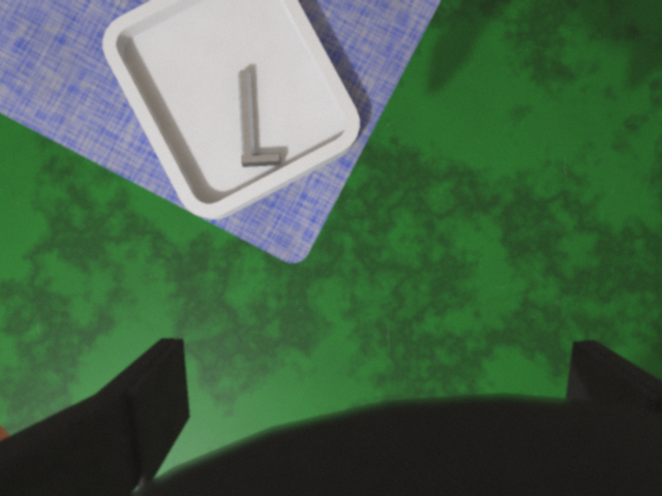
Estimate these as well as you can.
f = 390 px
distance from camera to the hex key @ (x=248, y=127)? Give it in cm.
The hex key @ (x=248, y=127) sits about 23.8 cm away.
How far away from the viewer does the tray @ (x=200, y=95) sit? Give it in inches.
It's 9.6 in away.
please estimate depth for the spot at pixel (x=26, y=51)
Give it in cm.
Approximately 24.7 cm.
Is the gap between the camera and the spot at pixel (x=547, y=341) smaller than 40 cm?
yes
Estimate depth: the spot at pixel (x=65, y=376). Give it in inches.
Roughly 9.6 in.
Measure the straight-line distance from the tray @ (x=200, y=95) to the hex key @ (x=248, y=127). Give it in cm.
Best guess: 4.0 cm.
